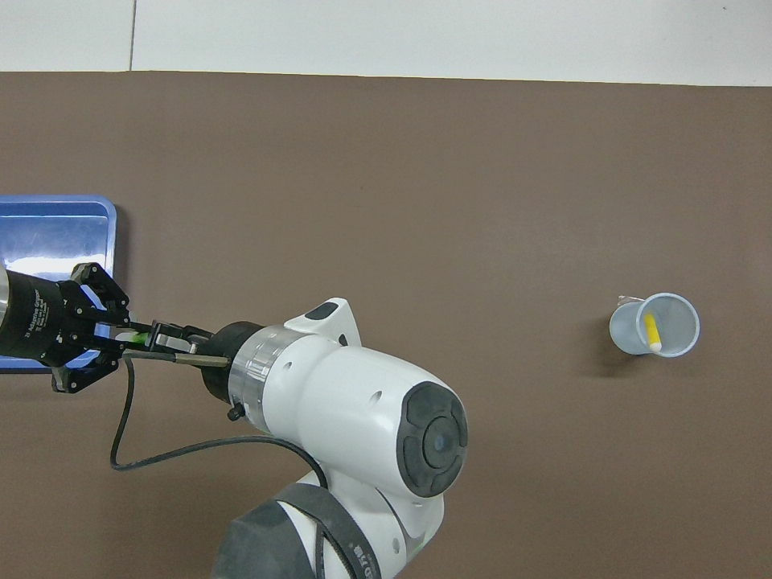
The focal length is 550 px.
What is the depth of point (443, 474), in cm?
35.2
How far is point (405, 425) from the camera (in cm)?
33.6
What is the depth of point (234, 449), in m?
0.847
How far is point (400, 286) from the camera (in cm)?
88.7
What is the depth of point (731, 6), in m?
0.966
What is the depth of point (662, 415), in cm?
85.7
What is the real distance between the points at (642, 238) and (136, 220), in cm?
82.1
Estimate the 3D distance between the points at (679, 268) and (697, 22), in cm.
44.6
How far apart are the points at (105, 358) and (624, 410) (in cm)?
74.3
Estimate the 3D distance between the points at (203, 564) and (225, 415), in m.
0.219
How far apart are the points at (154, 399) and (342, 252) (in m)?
0.373
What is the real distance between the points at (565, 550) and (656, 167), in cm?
63.3
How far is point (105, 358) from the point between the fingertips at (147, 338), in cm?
6.1
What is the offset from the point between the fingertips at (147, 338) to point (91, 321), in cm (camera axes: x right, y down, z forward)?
-2.7, -2.4, -7.8
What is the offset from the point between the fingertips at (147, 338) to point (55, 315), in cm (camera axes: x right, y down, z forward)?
-3.0, -3.2, -13.7
